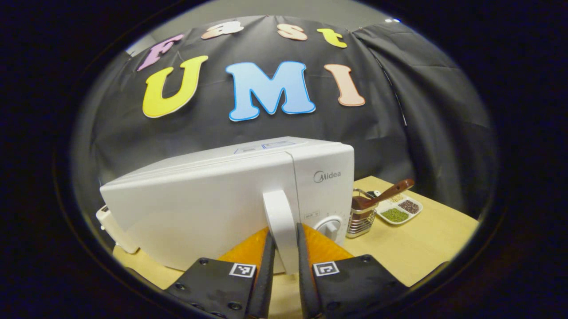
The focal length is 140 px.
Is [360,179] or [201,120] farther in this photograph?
[360,179]

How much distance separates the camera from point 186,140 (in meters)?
0.45

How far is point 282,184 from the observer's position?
0.423 ft

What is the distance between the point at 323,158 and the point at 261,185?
66 mm

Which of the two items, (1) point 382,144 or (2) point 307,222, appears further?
(1) point 382,144

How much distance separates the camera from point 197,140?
0.46 meters

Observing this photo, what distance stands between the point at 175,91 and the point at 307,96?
58.6 cm

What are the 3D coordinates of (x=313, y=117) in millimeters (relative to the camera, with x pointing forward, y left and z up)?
(562, -121, 218)

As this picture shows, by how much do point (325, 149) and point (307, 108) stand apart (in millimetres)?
485

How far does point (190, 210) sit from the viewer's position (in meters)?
0.12

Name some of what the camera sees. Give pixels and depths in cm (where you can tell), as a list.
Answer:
- metal holder [361,219]: 25.6 cm
- microwave oven [230,195]: 12.0 cm
- door handle [280,226]: 10.5 cm
- table [426,239]
- spoon [385,195]: 21.6 cm
- divided dish [401,210]

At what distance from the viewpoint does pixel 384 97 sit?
63.6cm

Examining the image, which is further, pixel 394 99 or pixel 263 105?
pixel 394 99

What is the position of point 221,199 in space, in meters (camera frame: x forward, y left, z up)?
(0.119, 0.058, -0.039)

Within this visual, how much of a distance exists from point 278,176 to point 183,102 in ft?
1.87

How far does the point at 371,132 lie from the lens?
0.63m

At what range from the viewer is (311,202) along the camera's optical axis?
0.14 m

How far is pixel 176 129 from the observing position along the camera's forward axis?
16.76 inches
